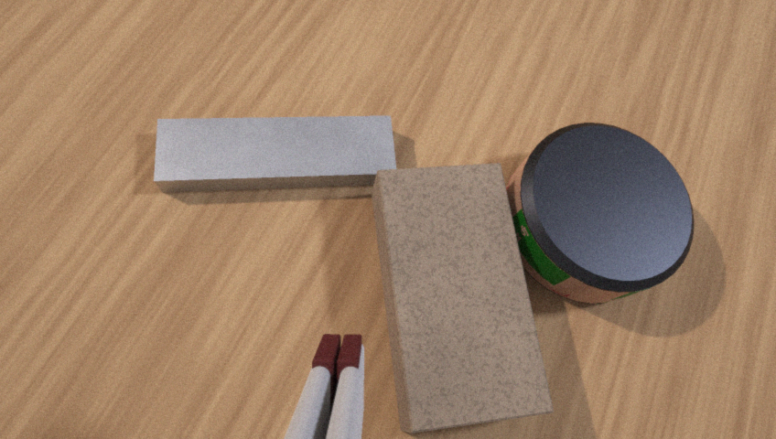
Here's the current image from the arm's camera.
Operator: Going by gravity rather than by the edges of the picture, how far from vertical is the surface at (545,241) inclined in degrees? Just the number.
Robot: 45
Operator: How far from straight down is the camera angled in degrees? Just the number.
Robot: 21
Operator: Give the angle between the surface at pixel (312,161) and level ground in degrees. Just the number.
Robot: 0
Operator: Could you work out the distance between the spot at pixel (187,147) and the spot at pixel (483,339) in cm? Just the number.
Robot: 16.1
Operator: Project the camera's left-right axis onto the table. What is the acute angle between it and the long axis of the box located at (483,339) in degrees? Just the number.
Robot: 83
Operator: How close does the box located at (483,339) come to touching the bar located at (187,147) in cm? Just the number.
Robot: 0.5
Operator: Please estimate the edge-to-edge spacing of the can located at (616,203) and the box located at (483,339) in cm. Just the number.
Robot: 0.5
